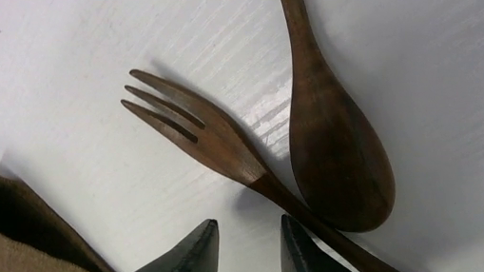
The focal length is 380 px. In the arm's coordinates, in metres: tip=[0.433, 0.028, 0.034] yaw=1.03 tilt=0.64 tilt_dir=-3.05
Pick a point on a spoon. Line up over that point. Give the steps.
Spoon: pixel (337, 152)
Going straight down, the gripper lands at: (256, 219)
Offset right in the image ≈ 0.034 m
Offset up in the image ≈ 0.035 m
Image right, in the arm's axes = (cos(yaw), sin(yaw)) = (cos(1.03), sin(1.03)) = (0.515, 0.857)
Image up, in the arm's axes = (-sin(yaw), cos(yaw)) = (-0.857, 0.515)
Move = offset right · image right + offset up · image up = 0.034 · (0.515, 0.857) + 0.035 · (-0.857, 0.515) = (-0.012, 0.047) m
Target = tip + move = (0.433, 0.028) + (-0.012, 0.047) = (0.421, 0.075) m
Length of the move = √((-0.012)² + 0.047²) = 0.049 m
Lined up before the move (within 0.02 m)? 0.049 ≥ 0.02, so no
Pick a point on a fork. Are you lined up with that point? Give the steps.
Fork: pixel (206, 138)
Going straight down, the gripper lands at: (256, 219)
Offset right in the image ≈ -0.018 m
Offset up in the image ≈ 0.034 m
Image right, in the arm's axes = (cos(yaw), sin(yaw)) = (cos(1.03), sin(1.03)) = (0.515, 0.857)
Image up, in the arm's axes = (-sin(yaw), cos(yaw)) = (-0.857, 0.515)
Move = offset right · image right + offset up · image up = -0.018 · (0.515, 0.857) + 0.034 · (-0.857, 0.515) = (-0.038, 0.002) m
Target = tip + move = (0.433, 0.028) + (-0.038, 0.002) = (0.395, 0.030) m
Length of the move = √((-0.038)² + 0.002²) = 0.038 m
Lined up (within 0.02 m)? 0.038 ≥ 0.02, so no
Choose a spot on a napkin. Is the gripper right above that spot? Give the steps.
Napkin: pixel (9, 234)
Going straight down, the gripper lands at: (256, 219)
Offset right in the image ≈ -0.150 m
Offset up in the image ≈ -0.032 m
Image right, in the arm's axes = (cos(yaw), sin(yaw)) = (cos(1.03), sin(1.03)) = (0.515, 0.857)
Image up, in the arm's axes = (-sin(yaw), cos(yaw)) = (-0.857, 0.515)
Move = offset right · image right + offset up · image up = -0.150 · (0.515, 0.857) + (-0.032) · (-0.857, 0.515) = (-0.050, -0.145) m
Target = tip + move = (0.433, 0.028) + (-0.050, -0.145) = (0.383, -0.117) m
Length of the move = √((-0.050)² + (-0.145)²) = 0.153 m
Lined up (within 0.02 m)? 0.153 ≥ 0.02, so no
